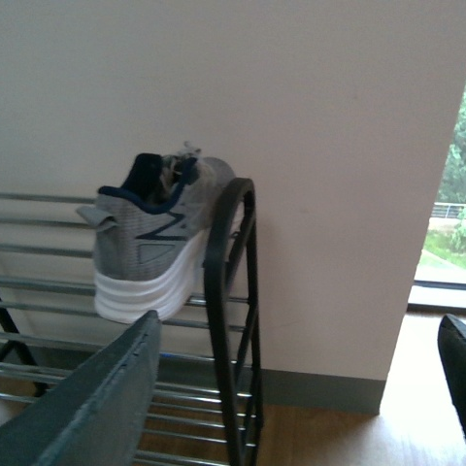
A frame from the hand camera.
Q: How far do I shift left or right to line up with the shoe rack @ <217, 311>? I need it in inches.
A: left by 2.0 inches
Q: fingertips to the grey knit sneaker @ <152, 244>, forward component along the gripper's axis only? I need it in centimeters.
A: 20.4 centimeters
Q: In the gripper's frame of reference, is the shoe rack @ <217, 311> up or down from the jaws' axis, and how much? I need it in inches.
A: down by 5.6 inches
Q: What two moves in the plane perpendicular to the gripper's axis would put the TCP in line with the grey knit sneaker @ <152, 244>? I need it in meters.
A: left by 0.106 meters and down by 0.099 meters
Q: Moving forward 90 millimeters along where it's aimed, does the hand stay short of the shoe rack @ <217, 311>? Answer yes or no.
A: yes
